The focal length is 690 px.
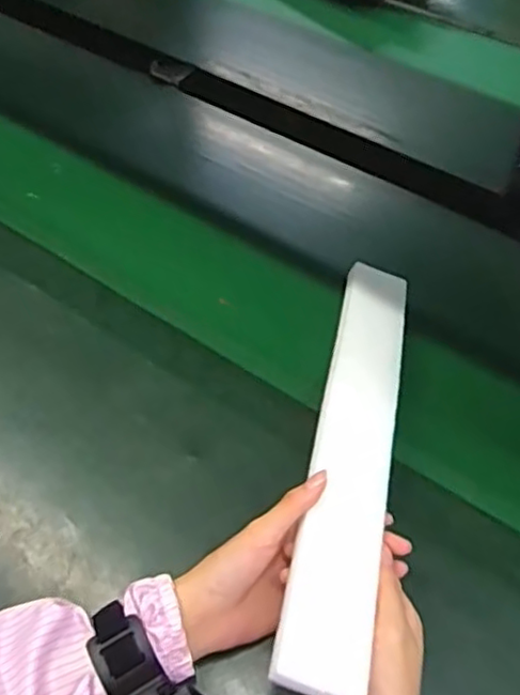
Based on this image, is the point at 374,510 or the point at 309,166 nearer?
the point at 374,510

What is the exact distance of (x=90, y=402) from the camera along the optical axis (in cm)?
58.4

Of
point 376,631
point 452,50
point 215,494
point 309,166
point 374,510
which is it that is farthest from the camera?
point 452,50

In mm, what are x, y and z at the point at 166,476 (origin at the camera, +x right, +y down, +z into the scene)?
(-74, 101, 549)

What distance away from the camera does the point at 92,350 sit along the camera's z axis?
24.27 inches

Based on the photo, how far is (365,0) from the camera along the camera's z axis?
102.1cm

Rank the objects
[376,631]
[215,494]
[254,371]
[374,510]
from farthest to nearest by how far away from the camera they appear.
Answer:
[254,371] → [215,494] → [374,510] → [376,631]

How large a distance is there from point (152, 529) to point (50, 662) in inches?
4.99

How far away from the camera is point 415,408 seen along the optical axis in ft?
2.068

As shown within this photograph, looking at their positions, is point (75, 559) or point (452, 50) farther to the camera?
point (452, 50)

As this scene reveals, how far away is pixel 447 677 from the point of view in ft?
1.626

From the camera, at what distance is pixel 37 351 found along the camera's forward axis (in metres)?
0.605

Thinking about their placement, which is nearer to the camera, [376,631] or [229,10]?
[376,631]

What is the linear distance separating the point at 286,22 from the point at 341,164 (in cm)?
33.5

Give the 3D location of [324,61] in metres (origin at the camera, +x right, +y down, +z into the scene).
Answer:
(0.091, -0.407, 0.967)

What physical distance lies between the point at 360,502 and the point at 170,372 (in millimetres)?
210

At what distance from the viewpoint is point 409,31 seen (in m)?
1.000

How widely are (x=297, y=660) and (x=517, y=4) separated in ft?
3.476

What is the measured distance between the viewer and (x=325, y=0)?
104.9 cm

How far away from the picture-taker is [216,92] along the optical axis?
34.72 inches

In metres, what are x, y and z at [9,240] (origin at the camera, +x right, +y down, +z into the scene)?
(-0.247, -0.106, 0.665)

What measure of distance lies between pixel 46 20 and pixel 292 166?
0.410m

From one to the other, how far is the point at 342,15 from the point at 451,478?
74.9 cm
